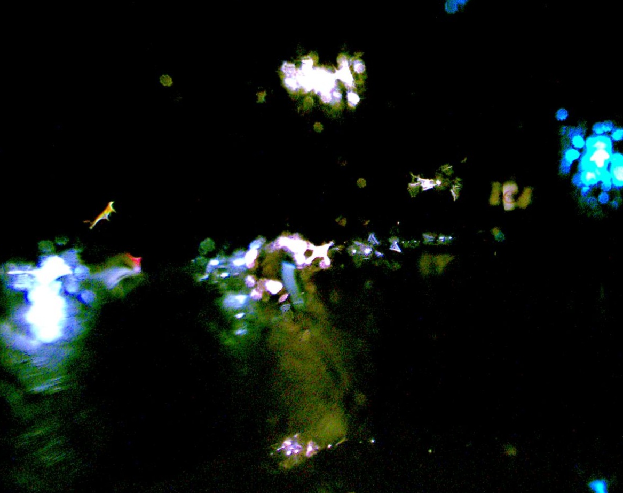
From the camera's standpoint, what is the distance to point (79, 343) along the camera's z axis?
929 cm

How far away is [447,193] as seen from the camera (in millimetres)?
66397

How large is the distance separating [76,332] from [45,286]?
11532mm

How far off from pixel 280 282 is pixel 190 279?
297cm

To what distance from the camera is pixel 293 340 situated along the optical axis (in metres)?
8.58

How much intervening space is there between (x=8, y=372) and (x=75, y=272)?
569 inches

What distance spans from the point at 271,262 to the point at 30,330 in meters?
18.6

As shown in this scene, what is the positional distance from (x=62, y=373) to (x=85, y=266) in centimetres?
1512

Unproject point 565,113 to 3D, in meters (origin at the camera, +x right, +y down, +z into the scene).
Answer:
(3.87, -2.04, 7.33)

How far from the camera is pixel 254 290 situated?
18379 mm

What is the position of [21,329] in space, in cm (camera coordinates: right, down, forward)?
(-535, 154, 1159)

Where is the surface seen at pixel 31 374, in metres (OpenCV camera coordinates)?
(-3.32, 1.54, 7.43)

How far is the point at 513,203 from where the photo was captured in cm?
2132

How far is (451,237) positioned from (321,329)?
197 feet

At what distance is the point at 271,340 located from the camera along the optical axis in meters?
8.66

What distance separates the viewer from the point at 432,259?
67.3 m

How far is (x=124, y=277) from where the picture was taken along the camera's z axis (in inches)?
934

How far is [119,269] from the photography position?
77.0 ft
